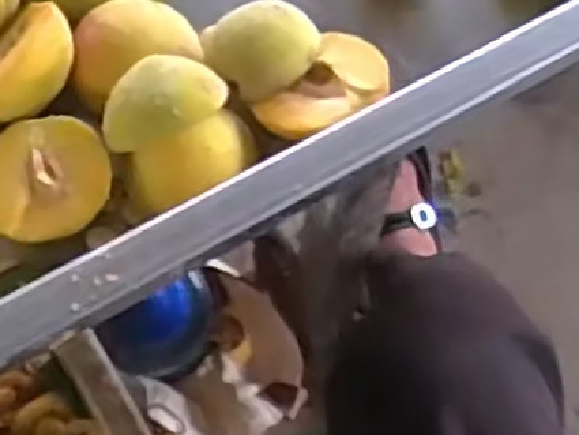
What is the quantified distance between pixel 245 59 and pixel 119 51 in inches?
2.36

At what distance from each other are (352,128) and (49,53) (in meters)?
0.139

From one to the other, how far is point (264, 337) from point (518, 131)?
14.15 inches

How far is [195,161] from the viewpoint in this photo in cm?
41.0

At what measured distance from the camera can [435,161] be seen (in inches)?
36.59

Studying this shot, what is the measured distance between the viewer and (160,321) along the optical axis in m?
0.612

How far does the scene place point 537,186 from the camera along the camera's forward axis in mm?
909

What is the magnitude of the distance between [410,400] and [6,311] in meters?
0.161

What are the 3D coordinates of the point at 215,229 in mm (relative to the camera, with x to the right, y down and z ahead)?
(-29, 5, 378)

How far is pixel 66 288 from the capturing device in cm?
36.3

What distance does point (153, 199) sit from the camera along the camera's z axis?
0.417 m

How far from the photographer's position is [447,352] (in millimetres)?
384

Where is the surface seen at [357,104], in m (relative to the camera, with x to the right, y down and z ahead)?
(0.030, -0.050, 0.419)

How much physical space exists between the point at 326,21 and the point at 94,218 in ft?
0.540

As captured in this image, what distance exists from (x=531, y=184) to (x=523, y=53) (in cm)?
51.2

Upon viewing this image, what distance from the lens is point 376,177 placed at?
553mm

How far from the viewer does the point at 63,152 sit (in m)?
0.415

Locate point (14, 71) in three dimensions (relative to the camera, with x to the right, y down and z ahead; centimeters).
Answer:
(-12.1, -6.4, 41.5)
